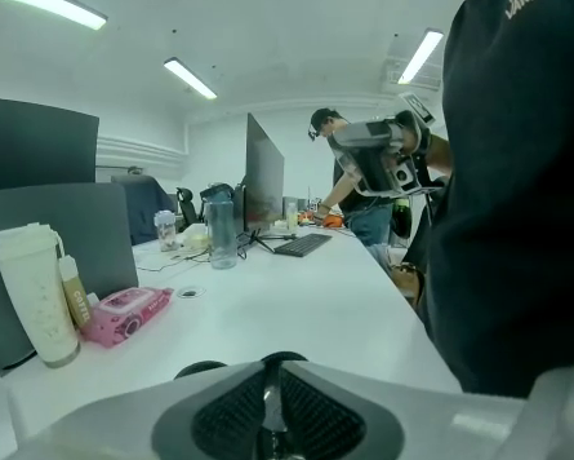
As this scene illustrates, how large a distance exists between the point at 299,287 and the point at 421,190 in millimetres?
318

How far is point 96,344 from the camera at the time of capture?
190 millimetres

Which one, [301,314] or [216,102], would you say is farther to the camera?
[216,102]

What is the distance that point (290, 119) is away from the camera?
132.60 inches

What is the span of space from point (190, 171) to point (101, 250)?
4058 mm

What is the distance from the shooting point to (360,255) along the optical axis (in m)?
0.731

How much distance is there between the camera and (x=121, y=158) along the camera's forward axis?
8.307 ft

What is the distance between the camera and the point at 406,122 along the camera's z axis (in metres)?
0.249

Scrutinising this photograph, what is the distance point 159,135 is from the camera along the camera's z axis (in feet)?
10.267

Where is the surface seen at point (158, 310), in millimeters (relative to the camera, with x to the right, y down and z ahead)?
(-248, 149, 303)

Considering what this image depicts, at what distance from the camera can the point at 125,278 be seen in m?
0.321

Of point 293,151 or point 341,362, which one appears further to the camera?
point 293,151

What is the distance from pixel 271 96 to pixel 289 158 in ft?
4.184

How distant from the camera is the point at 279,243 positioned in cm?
91.2

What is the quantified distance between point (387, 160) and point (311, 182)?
3163 mm

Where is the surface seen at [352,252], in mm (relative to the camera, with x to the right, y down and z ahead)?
(270, 88, 777)

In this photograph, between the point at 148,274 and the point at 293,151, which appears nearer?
the point at 148,274
